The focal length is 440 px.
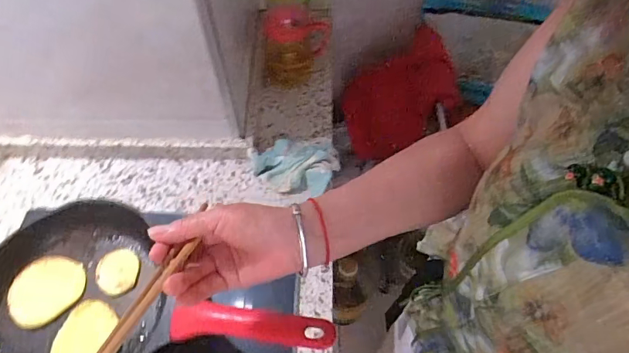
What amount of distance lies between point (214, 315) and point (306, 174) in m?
0.30

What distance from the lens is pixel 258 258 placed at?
375 mm

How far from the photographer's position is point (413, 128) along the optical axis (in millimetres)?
1000

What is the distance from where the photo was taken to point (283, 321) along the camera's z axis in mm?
466

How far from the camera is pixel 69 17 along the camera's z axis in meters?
0.51

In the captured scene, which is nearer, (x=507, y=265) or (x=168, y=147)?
(x=507, y=265)

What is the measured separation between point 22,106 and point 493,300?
700 millimetres

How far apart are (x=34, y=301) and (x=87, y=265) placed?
73mm

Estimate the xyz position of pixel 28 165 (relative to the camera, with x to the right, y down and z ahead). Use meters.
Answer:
(-0.509, -0.019, 0.752)

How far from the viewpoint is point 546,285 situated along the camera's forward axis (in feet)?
0.88

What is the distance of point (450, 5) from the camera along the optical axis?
2.846 feet

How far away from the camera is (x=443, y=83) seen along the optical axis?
925mm

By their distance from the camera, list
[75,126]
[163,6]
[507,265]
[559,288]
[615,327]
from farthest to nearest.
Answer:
[75,126] > [163,6] > [507,265] > [559,288] > [615,327]

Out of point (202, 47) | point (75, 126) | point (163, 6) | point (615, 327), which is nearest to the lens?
point (615, 327)

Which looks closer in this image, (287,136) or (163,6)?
(163,6)

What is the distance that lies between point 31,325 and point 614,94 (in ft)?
2.03

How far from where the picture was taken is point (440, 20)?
87.9 cm

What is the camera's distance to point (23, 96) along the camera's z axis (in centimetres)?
63.6

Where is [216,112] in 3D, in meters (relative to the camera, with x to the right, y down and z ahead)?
(-0.152, -0.099, 0.666)

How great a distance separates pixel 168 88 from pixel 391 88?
51.0 cm

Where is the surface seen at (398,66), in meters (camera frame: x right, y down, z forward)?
(0.177, -0.233, 0.926)

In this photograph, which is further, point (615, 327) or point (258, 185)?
point (258, 185)

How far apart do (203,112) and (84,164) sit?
254 millimetres
